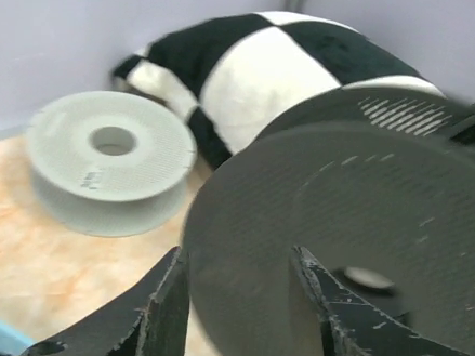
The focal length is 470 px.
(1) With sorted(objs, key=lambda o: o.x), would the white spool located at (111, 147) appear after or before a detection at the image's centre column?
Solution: before
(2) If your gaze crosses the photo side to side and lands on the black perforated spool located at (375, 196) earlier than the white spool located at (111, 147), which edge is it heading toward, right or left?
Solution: left
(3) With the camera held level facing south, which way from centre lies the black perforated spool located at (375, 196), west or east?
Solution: west
